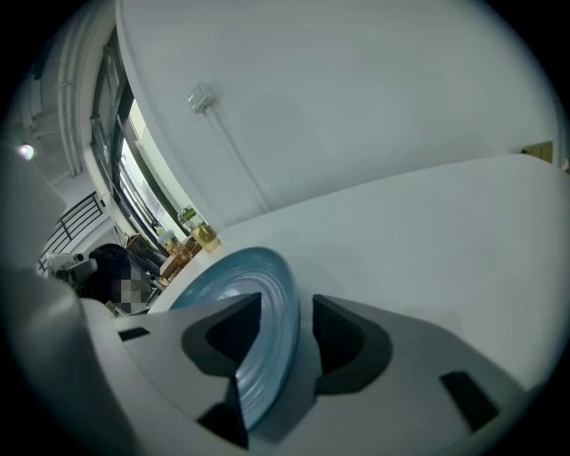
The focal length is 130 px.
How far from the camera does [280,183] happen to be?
1.468 ft

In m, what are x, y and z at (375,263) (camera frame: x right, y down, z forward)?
(0.110, 0.043, 0.138)

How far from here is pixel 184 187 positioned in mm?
556

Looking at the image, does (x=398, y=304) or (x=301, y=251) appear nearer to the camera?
(x=398, y=304)

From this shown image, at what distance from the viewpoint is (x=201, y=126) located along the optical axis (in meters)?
0.391

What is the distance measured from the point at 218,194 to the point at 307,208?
0.419 meters

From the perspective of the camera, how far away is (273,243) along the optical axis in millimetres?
293

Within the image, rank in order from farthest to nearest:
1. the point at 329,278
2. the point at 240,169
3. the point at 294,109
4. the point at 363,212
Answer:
the point at 240,169 > the point at 294,109 > the point at 363,212 > the point at 329,278

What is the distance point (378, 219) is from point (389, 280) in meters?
0.111

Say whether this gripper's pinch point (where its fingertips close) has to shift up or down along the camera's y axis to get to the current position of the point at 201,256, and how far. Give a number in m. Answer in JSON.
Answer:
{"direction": "down", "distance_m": 0.063}

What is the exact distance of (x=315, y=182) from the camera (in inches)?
16.12

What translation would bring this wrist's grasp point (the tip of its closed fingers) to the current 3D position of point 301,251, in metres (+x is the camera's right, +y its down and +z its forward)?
(0.038, -0.012, 0.119)

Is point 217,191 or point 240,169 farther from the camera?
point 217,191

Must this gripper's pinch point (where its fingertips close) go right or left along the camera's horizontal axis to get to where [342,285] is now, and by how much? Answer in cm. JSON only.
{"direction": "right", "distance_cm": 7.5}

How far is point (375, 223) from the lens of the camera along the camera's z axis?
0.610ft

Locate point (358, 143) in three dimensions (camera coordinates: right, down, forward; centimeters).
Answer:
(20.8, -23.2, 30.6)

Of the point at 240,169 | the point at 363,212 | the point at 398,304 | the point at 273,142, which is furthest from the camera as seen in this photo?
the point at 240,169

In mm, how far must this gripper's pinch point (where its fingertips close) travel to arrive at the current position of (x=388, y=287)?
115

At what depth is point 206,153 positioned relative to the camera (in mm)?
451

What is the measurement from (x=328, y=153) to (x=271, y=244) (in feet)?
0.991

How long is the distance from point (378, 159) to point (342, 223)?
0.261m

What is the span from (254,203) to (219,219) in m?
0.236

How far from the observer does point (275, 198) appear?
0.488 meters

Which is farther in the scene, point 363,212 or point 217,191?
point 217,191

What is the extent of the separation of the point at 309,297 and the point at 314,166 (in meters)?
0.364

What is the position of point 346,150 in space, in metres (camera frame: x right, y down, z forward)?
(0.178, -0.217, 0.328)

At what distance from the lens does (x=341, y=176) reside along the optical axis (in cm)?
37.3
